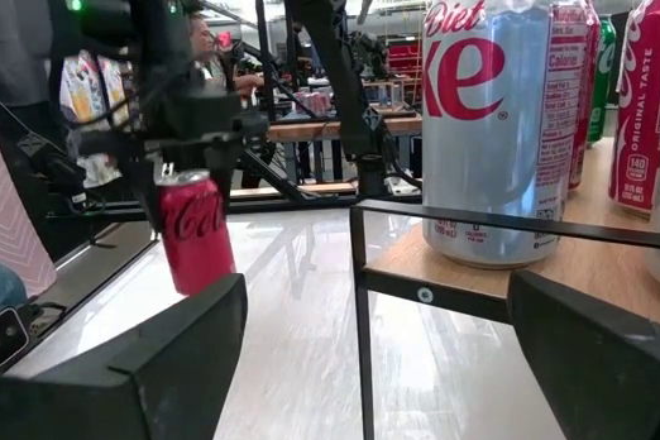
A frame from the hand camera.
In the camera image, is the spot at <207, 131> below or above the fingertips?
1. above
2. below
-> 1
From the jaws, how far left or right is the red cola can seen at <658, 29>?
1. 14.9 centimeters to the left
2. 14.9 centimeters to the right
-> 2
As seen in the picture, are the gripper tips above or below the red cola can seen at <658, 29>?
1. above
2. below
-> 2
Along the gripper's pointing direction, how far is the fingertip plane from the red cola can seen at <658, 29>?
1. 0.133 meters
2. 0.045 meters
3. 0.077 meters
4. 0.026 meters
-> 1
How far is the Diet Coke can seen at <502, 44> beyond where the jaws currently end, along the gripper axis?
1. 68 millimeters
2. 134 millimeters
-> 1
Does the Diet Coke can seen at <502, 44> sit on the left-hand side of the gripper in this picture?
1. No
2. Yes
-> 1
